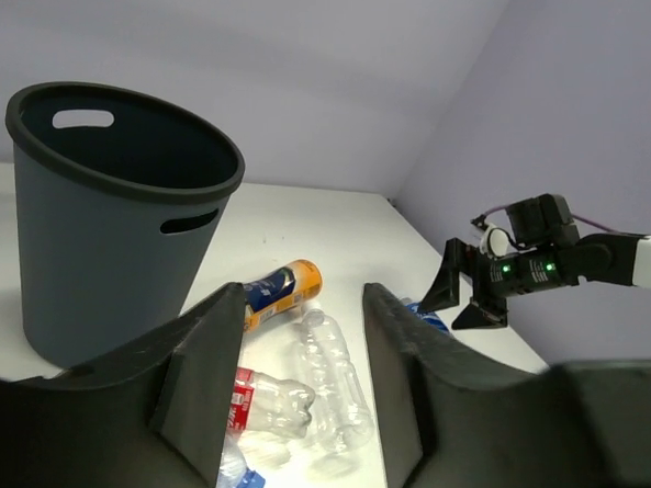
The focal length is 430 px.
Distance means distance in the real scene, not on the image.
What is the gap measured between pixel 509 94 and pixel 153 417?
3.354 ft

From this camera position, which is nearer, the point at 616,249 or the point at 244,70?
the point at 616,249

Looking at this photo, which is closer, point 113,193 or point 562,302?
point 113,193

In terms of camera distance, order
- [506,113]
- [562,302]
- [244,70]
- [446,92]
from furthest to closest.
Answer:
[446,92]
[506,113]
[562,302]
[244,70]

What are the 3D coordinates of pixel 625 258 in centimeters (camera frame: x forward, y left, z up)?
(48.1, -33.6, -1.6)

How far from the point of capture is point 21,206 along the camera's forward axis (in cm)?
33.6

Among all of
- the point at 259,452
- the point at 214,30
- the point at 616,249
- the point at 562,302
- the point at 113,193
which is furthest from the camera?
the point at 562,302

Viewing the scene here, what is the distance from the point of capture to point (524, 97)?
0.905m

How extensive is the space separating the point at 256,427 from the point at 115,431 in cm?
42.2

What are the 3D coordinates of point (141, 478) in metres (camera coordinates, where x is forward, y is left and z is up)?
(0.070, 0.031, -0.039)

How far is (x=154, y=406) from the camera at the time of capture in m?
0.070

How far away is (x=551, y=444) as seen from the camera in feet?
0.117

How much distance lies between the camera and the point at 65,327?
38.8 centimetres

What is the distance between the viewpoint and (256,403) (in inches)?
17.27

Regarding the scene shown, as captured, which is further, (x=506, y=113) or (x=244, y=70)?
(x=506, y=113)

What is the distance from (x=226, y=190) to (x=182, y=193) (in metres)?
0.045

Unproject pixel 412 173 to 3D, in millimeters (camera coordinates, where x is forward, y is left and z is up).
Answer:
(1149, -231, 187)

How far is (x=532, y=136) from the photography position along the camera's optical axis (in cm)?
89.2

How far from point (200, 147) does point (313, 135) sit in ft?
1.635

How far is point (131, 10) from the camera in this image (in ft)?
1.993

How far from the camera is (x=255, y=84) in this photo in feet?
2.554

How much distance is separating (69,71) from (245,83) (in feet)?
0.910

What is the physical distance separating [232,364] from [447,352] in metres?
0.070
